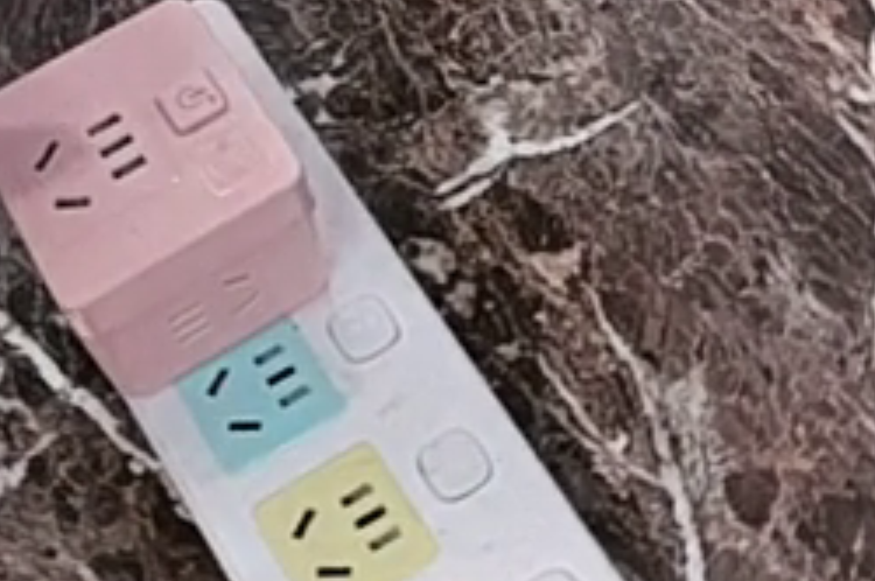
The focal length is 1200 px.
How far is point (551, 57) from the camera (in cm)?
37.1
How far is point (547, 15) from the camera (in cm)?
37.8
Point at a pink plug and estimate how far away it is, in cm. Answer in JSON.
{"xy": [152, 187], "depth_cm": 24.7}
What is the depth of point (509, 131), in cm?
35.9
